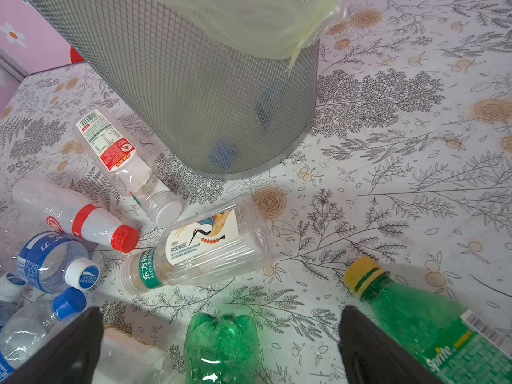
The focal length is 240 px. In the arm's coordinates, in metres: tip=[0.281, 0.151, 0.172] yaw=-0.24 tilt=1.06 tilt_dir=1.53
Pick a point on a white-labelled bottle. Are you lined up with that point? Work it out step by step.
White-labelled bottle: at (204, 245)
Where the gripper would land if lowered straight down: (276, 334)
Error right in the image: about -0.046 m
Error up in the image: about 0.064 m
Image right, in the arm's axes = (cos(yaw), sin(yaw)) = (cos(-0.24), sin(-0.24)) = (0.971, -0.238)
Image up, in the arm's axes = (-sin(yaw), cos(yaw)) = (0.238, 0.971)
Move = error right * image right + error up * image up = -0.046 * (0.971, -0.238) + 0.064 * (0.238, 0.971) = (-0.029, 0.073) m
Goal = tip + move = (0.281, 0.151) + (-0.029, 0.073) = (0.252, 0.224) m
Distance to move = sqrt((-0.029)^2 + 0.073^2) = 0.079 m
Lined up (within 0.02 m)? 0.079 >= 0.02, so no
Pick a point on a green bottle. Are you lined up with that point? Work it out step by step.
Green bottle: at (219, 354)
Where the gripper would land if lowered straight down: (276, 334)
Error right in the image: about -0.038 m
Error up in the image: about -0.013 m
Image right, in the arm's axes = (cos(yaw), sin(yaw)) = (cos(-0.24), sin(-0.24)) = (0.971, -0.238)
Image up, in the arm's axes = (-sin(yaw), cos(yaw)) = (0.238, 0.971)
Move = error right * image right + error up * image up = -0.038 * (0.971, -0.238) + (-0.013) * (0.238, 0.971) = (-0.040, -0.004) m
Goal = tip + move = (0.281, 0.151) + (-0.040, -0.004) = (0.241, 0.147) m
Distance to move = sqrt((-0.040)^2 + (-0.004)^2) = 0.040 m
Lined up (within 0.02 m)? 0.040 >= 0.02, so no
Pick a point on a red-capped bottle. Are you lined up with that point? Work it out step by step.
Red-capped bottle: at (80, 215)
Where the gripper would land if lowered straight down: (276, 334)
Error right in the image: about -0.227 m
Error up in the image: about 0.127 m
Image right, in the arm's axes = (cos(yaw), sin(yaw)) = (cos(-0.24), sin(-0.24)) = (0.971, -0.238)
Image up, in the arm's axes = (-sin(yaw), cos(yaw)) = (0.238, 0.971)
Move = error right * image right + error up * image up = -0.227 * (0.971, -0.238) + 0.127 * (0.238, 0.971) = (-0.190, 0.177) m
Goal = tip + move = (0.281, 0.151) + (-0.190, 0.177) = (0.091, 0.328) m
Distance to move = sqrt((-0.190)^2 + 0.177^2) = 0.260 m
Lined up (within 0.02 m)? 0.260 >= 0.02, so no
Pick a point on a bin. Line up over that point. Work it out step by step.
Bin: at (196, 84)
Where the gripper would land if lowered straight down: (276, 334)
Error right in the image: about -0.017 m
Error up in the image: about 0.146 m
Image right, in the arm's axes = (cos(yaw), sin(yaw)) = (cos(-0.24), sin(-0.24)) = (0.971, -0.238)
Image up, in the arm's axes = (-sin(yaw), cos(yaw)) = (0.238, 0.971)
Move = error right * image right + error up * image up = -0.017 * (0.971, -0.238) + 0.146 * (0.238, 0.971) = (0.018, 0.146) m
Goal = tip + move = (0.281, 0.151) + (0.018, 0.146) = (0.299, 0.297) m
Distance to move = sqrt(0.018^2 + 0.146^2) = 0.147 m
Lined up to begin with (within 0.02 m)? 0.147 >= 0.02, so no
